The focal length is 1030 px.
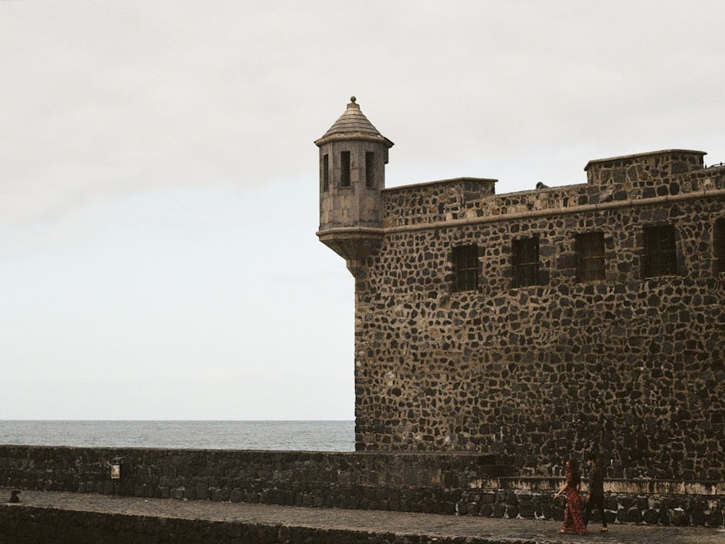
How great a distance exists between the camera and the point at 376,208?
2361cm

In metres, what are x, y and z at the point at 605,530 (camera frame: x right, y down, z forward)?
(3.37, 3.58, 14.25)

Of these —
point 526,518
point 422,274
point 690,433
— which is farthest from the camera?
point 422,274

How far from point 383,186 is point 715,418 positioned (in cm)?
899

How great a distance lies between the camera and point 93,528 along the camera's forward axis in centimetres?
1782

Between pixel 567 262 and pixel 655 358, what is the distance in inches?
104

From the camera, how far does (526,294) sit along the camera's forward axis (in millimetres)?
21565

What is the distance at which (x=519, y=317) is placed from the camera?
851 inches

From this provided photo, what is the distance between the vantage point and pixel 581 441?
20592mm

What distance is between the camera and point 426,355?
2292cm

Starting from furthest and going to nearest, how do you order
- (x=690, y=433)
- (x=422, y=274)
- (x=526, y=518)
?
1. (x=422, y=274)
2. (x=690, y=433)
3. (x=526, y=518)

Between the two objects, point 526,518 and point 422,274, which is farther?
point 422,274

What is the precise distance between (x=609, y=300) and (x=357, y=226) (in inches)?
235

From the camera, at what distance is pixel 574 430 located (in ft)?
68.0

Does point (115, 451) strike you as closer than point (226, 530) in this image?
No

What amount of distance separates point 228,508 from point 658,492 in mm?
7704

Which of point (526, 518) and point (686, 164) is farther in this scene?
point (686, 164)

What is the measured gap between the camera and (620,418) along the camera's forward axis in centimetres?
2023

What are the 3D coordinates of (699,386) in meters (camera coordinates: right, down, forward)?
(6.37, 2.17, 19.47)

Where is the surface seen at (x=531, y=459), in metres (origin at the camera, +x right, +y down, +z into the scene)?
(3.47, 3.85, 21.21)

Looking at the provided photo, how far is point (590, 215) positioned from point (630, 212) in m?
0.84

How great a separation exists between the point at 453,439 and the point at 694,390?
529 cm

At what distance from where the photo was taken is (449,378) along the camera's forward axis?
73.7 feet
